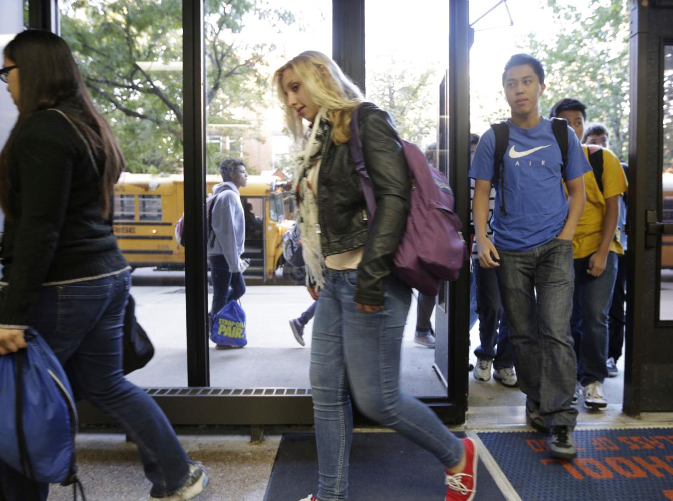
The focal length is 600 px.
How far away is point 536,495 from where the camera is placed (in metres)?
2.52

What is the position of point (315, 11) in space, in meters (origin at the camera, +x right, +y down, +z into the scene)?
(-0.12, -1.33, 3.34)

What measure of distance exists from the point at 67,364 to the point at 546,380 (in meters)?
2.26

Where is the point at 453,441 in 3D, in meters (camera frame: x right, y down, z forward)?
(0.45, 0.74, 2.31)

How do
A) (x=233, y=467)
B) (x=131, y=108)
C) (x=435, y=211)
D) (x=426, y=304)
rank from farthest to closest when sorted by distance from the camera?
1. (x=426, y=304)
2. (x=131, y=108)
3. (x=233, y=467)
4. (x=435, y=211)

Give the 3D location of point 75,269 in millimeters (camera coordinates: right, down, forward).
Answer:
(-876, 65, 2006)

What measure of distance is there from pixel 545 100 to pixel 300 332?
6.48 m

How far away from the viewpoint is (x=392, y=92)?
341cm

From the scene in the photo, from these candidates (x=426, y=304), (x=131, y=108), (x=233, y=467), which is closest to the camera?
(x=233, y=467)

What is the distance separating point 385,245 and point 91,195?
1.02m

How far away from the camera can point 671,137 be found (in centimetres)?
347

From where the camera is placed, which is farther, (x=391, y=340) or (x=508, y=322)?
(x=508, y=322)

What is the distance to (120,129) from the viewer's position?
3.38 m

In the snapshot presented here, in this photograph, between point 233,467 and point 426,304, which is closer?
point 233,467

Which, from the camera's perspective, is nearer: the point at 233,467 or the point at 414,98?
the point at 233,467

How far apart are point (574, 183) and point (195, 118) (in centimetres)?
203

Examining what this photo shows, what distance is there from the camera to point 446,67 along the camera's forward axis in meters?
3.36

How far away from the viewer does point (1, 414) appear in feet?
6.12

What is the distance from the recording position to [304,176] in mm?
2199

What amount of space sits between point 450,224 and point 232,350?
232 cm

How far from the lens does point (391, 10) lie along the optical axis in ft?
10.9

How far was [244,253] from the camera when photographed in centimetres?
425

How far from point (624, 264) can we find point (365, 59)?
8.19 feet
